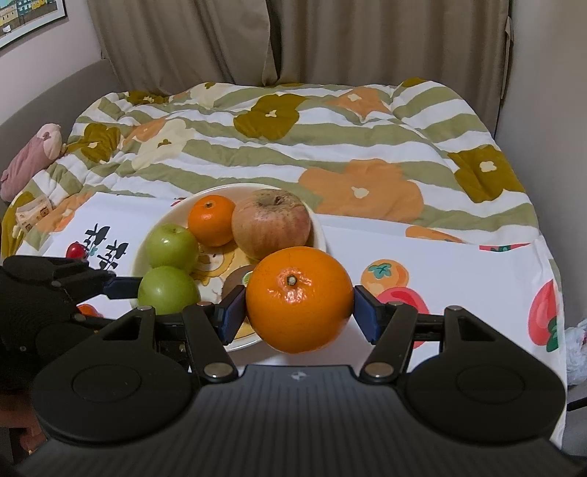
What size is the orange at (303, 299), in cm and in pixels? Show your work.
Physical span ~ 5.0 cm
Edges: (246, 304), (353, 295)
Apparent span = sqrt((353 - 246)**2 + (304 - 295)**2) = 107 px
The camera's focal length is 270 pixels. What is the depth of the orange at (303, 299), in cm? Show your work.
Depth = focal length * physical span / apparent span = 270 * 5.0 / 107 = 12.6 cm
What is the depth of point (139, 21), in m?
0.992
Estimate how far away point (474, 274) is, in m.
0.237
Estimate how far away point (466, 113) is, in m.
0.716
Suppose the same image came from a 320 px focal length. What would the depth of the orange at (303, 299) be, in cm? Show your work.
Depth = focal length * physical span / apparent span = 320 * 5.0 / 107 = 15.0 cm
